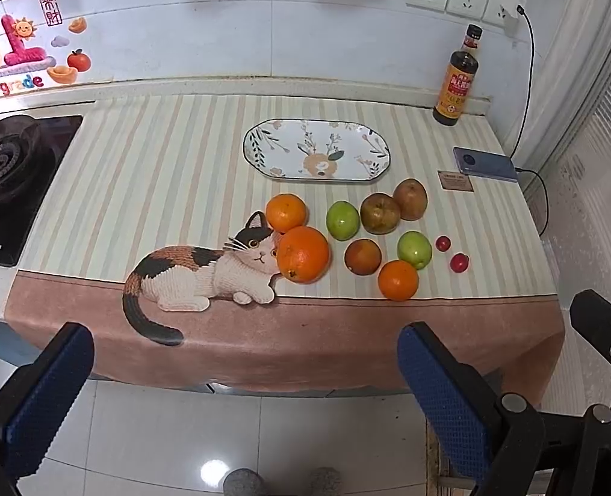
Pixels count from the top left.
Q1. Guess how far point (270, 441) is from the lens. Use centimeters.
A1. Around 110.8 centimeters

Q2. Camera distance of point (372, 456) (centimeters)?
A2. Around 111.4 centimeters

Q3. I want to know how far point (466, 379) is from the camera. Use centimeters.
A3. Around 8.8 centimeters

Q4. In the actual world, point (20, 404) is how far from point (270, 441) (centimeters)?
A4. Around 120.9 centimeters

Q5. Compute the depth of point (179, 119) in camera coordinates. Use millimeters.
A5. Around 711 millimeters

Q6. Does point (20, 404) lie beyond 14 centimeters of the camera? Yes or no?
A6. No

